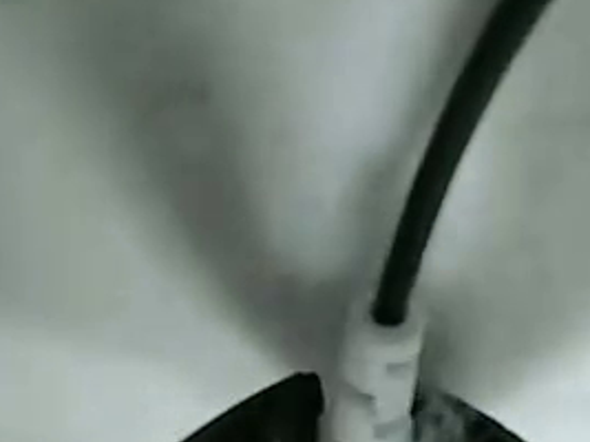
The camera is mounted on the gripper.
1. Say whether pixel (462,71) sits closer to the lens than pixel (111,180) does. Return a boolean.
True
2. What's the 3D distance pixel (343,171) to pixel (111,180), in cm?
2.6
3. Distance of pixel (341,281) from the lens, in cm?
11.0
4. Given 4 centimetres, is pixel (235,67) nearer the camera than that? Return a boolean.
False
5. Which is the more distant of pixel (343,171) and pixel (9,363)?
pixel (9,363)
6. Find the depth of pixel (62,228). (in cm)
11.6
